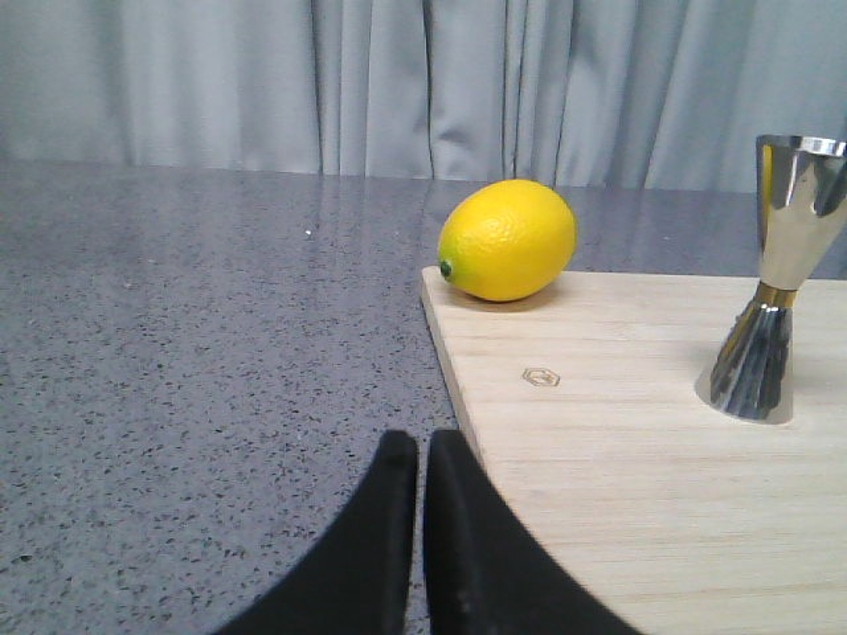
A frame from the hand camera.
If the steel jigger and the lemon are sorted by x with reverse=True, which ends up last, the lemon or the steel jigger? the lemon
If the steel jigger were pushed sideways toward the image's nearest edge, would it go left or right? right
